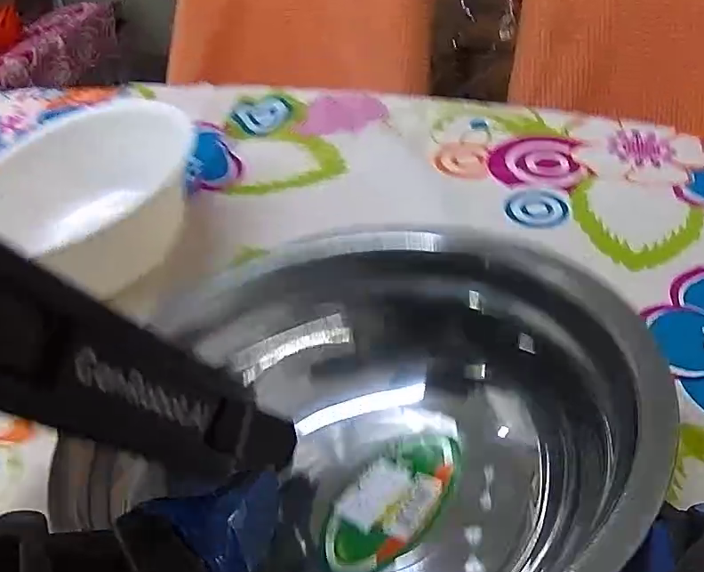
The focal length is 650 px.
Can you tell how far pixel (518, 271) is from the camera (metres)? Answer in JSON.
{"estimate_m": 0.150}
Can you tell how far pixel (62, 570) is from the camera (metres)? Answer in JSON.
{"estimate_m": 0.081}
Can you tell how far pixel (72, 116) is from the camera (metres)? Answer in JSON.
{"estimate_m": 0.304}
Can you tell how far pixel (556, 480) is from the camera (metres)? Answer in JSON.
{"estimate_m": 0.133}
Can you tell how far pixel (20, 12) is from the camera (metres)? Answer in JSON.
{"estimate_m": 1.444}
